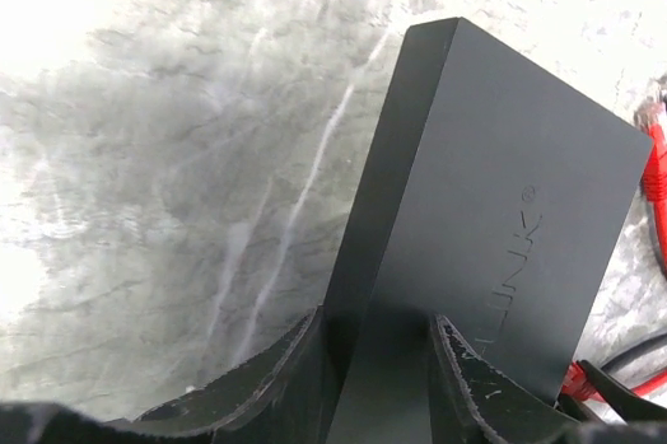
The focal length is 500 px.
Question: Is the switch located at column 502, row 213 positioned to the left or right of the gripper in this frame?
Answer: right

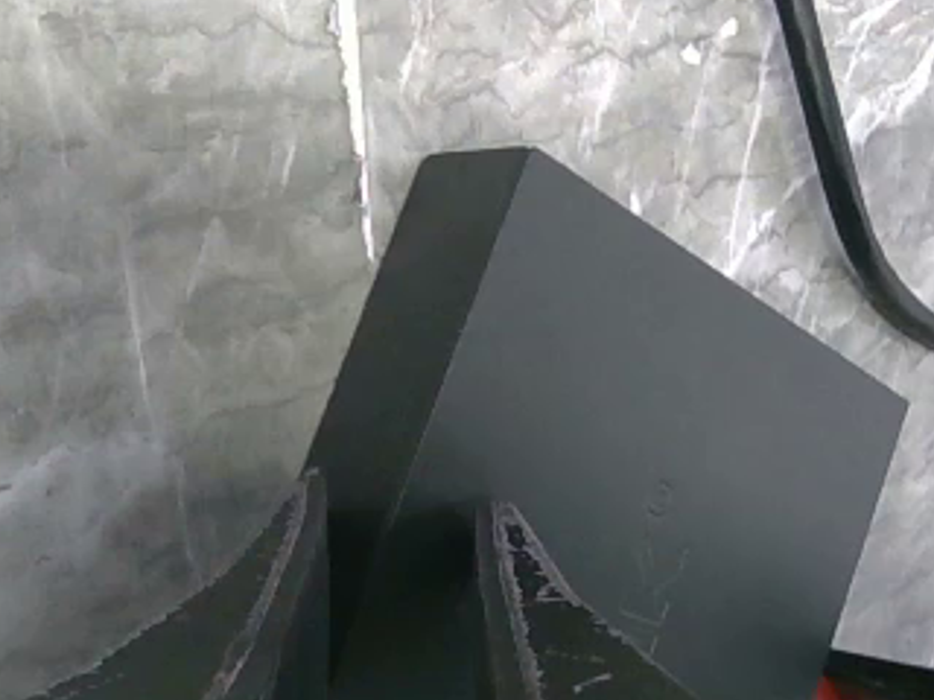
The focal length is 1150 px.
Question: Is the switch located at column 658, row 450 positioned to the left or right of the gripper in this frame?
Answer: right

